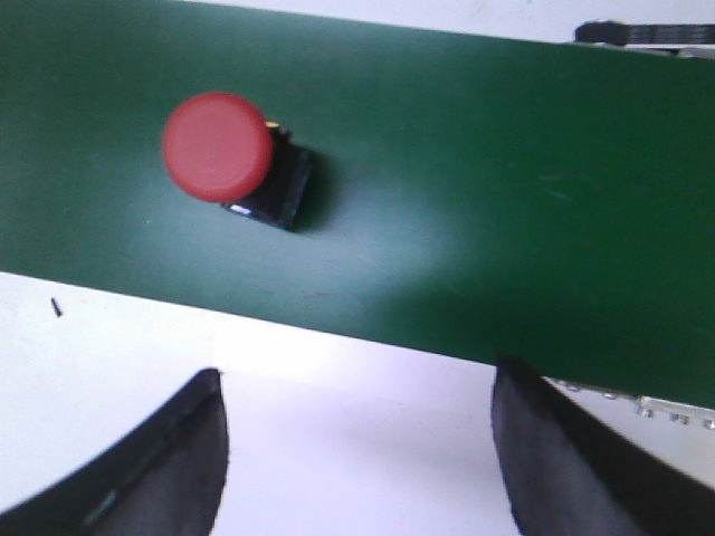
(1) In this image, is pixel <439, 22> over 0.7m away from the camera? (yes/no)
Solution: No.
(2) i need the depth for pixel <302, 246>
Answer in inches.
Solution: About 10.2in.
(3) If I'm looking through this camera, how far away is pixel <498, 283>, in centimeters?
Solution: It's roughly 24.7cm from the lens.
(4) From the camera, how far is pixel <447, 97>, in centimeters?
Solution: Estimated at 25.5cm.
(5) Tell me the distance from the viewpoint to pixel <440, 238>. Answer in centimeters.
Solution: The camera is 25.1cm from pixel <440, 238>.
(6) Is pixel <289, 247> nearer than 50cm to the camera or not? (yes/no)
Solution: Yes.
